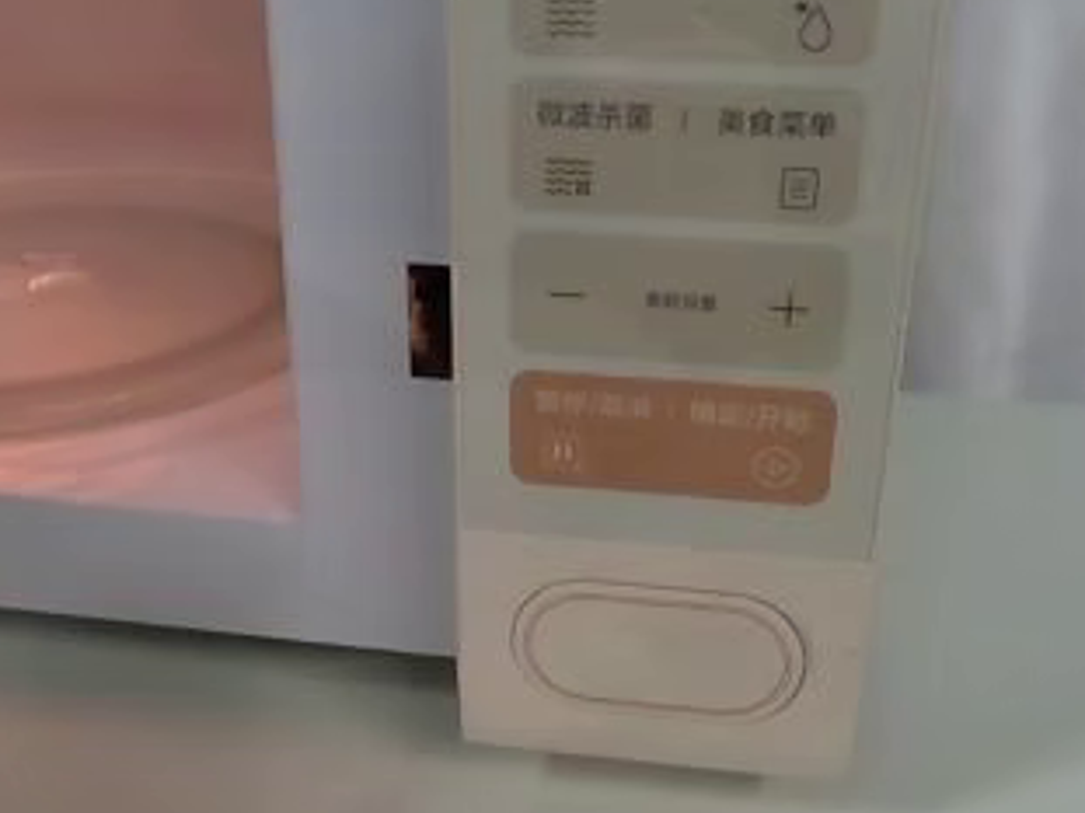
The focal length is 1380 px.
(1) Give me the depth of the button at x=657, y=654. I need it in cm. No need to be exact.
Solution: 27 centimetres
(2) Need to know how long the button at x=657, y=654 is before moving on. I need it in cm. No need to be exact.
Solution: 6 centimetres
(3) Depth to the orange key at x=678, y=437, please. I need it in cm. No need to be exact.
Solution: 25 centimetres
